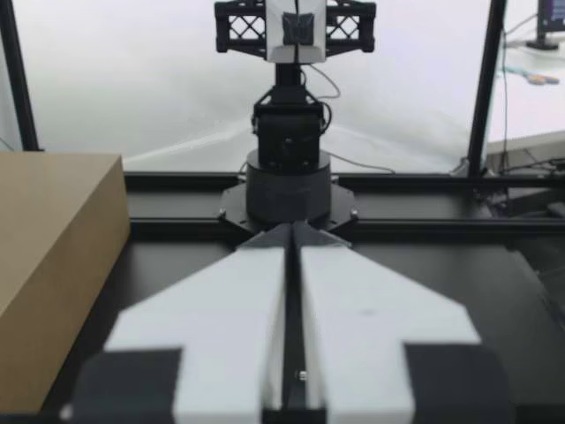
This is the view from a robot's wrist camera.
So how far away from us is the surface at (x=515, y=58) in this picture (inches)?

68.1

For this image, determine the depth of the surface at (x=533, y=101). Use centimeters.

133.2

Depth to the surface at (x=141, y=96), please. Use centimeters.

93.9

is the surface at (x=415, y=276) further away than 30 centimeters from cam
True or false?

True.

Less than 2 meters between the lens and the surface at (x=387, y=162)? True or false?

True.

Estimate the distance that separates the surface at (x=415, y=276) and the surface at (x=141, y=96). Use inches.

21.4

